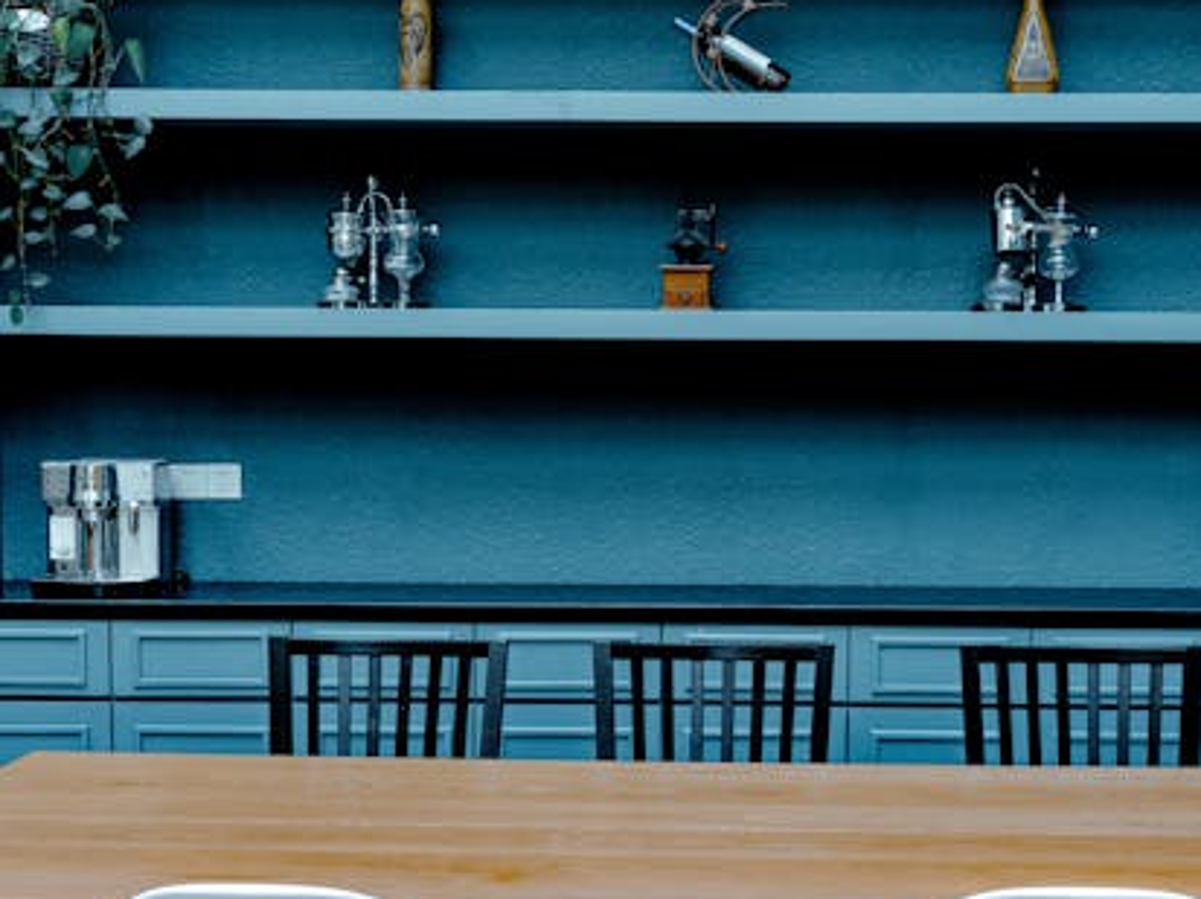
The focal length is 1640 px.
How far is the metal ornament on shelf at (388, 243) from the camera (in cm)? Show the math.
Endpoints: (371, 176), (371, 308)
Real size ≈ 31.0 cm
Size in the image = 308 - 176 = 132 px
Distance from the camera = focal length × real size / size in the image = 1640 × 31.0 / 132 = 385.2 cm
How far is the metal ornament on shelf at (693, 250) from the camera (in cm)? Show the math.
Endpoints: (705, 203), (682, 310)
Real size ≈ 24.9 cm
Size in the image = √((705 - 682)² + (310 - 203)²) = 109 px
Distance from the camera = focal length × real size / size in the image = 1640 × 24.9 / 109 = 374.6 cm
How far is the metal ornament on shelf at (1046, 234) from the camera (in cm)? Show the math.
Endpoints: (1036, 172), (1036, 313)
Real size ≈ 32.8 cm
Size in the image = 313 - 172 = 141 px
Distance from the camera = focal length × real size / size in the image = 1640 × 32.8 / 141 = 381.5 cm
